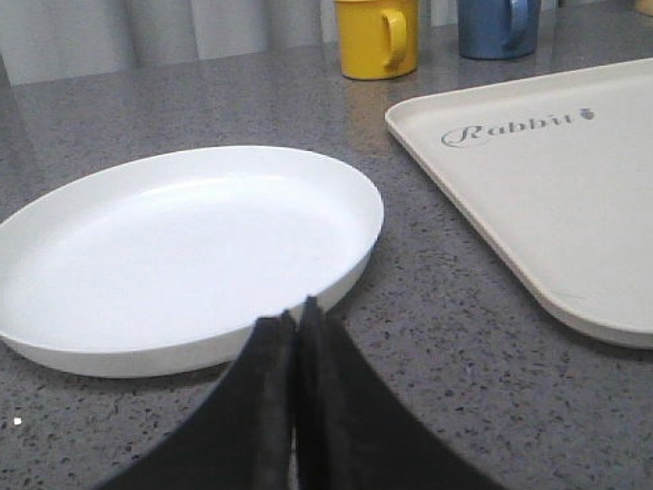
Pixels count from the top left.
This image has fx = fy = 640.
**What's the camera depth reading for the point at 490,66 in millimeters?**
554 millimetres

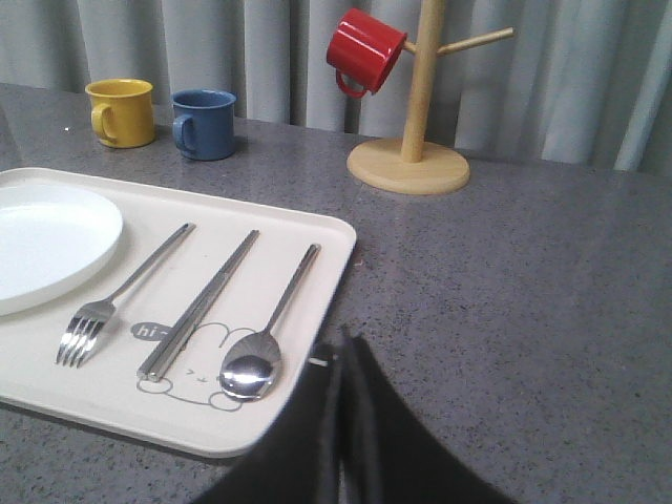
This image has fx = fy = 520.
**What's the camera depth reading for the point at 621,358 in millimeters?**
367 millimetres

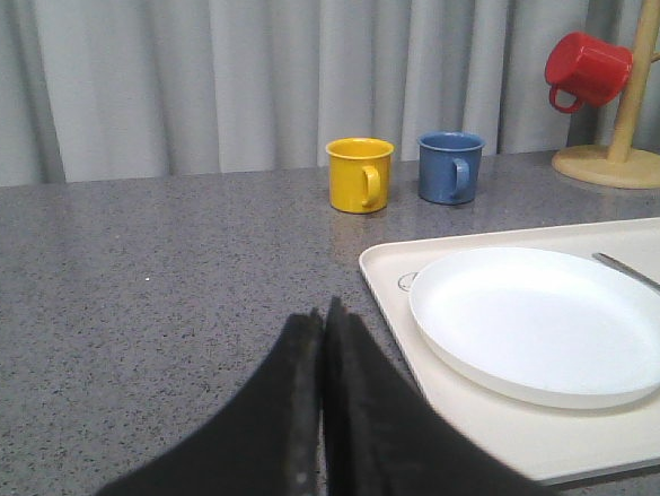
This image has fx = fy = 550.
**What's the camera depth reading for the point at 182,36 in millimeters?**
700 millimetres

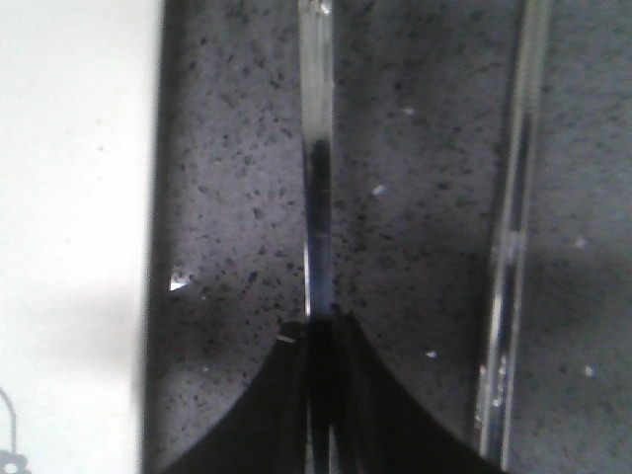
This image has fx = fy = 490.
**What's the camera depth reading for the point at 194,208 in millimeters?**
141 millimetres

